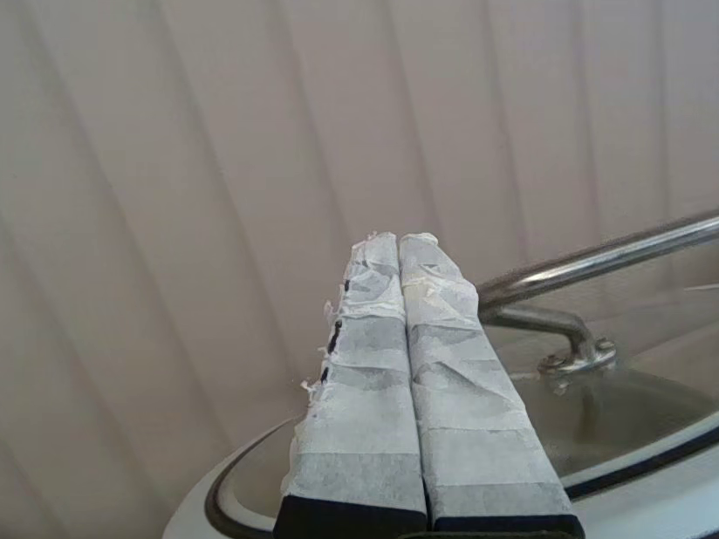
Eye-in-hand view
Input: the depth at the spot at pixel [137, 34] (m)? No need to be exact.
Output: 0.35
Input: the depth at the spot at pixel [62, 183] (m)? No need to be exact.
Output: 0.36
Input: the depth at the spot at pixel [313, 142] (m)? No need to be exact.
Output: 0.40
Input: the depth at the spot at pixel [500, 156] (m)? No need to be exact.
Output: 0.45
